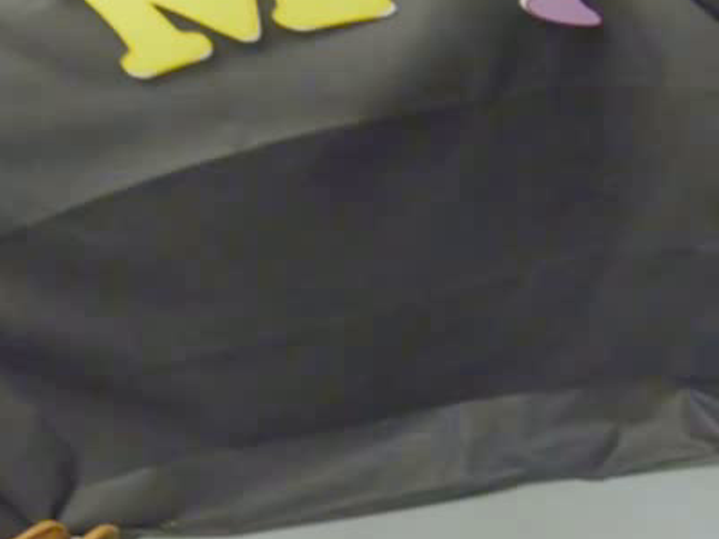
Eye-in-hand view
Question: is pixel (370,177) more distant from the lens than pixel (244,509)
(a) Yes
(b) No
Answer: (b) No

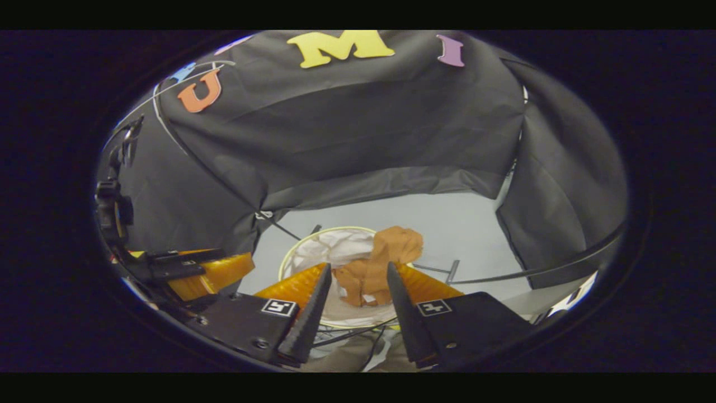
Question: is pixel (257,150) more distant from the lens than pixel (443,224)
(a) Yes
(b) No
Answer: (b) No

